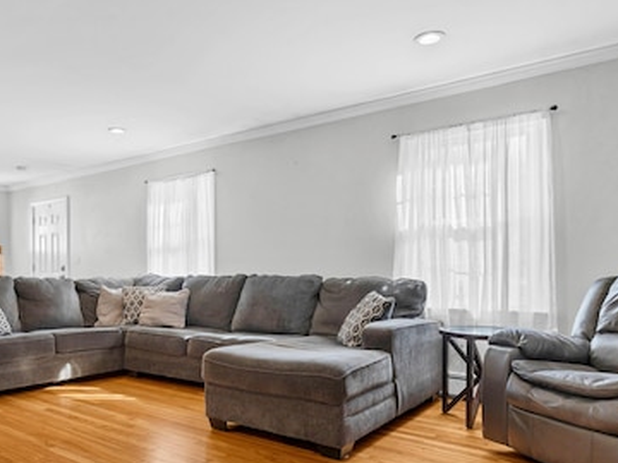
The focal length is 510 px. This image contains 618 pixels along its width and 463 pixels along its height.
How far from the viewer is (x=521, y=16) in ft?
10.8

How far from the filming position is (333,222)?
16.0 feet

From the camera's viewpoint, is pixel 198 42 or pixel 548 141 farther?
pixel 548 141

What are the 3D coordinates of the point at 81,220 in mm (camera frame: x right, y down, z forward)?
(-3296, -166, 6953)

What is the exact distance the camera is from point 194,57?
11.7 feet

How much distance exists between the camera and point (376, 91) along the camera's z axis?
448 cm

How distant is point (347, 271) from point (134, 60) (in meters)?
2.56

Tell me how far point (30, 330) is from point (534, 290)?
4.18 metres

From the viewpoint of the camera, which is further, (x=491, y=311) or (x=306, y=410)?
(x=491, y=311)

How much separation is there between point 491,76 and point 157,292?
348cm

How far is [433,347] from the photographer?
3761mm

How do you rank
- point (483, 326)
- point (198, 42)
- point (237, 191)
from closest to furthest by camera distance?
point (198, 42) → point (483, 326) → point (237, 191)

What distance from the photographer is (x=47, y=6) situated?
275cm

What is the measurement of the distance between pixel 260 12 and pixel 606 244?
108 inches

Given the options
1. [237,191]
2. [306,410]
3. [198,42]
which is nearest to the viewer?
[306,410]

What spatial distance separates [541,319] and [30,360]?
12.8 ft

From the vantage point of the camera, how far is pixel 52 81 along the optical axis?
3.83 metres

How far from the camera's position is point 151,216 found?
6147mm

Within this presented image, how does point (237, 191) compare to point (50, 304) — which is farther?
point (237, 191)

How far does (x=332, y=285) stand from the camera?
432 centimetres

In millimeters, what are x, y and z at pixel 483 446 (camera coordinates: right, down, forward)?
(944, 1199, 2921)

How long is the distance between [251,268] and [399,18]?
9.64 feet

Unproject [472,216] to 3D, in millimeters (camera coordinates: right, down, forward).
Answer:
(1235, -100, 4193)
